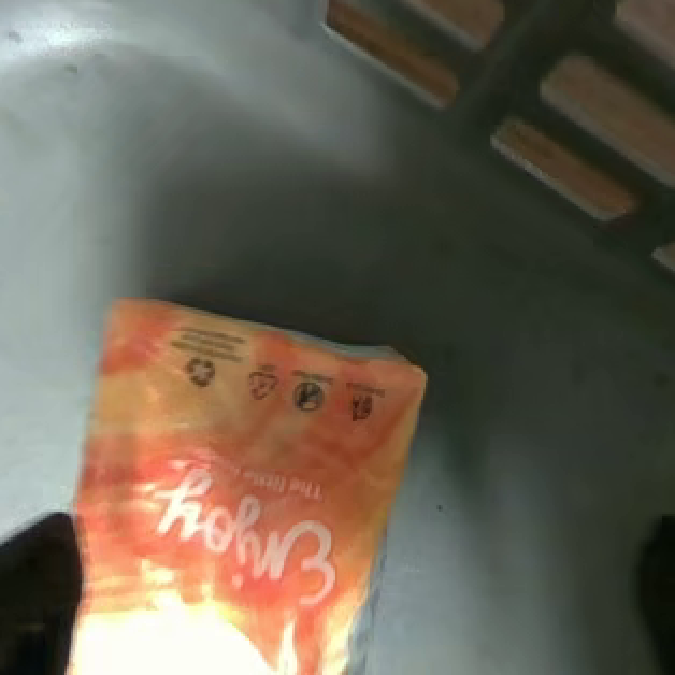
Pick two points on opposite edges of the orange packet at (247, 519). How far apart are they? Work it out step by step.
Physical size ≈ 4.8 cm
Edge pixels: (78, 489), (378, 543)
Size in the image = √((378 − 78)² + (543 − 489)²) = 305 px
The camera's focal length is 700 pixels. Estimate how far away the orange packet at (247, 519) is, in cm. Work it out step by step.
Distance from the camera = focal length × physical size / size in the image = 700 × 4.8 / 305 = 11.0 cm
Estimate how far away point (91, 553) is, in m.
0.11
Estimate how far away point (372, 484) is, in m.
0.11
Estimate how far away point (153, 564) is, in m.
0.11
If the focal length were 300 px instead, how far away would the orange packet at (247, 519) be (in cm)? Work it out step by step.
Distance from the camera = focal length × physical size / size in the image = 300 × 4.8 / 305 = 4.7 cm
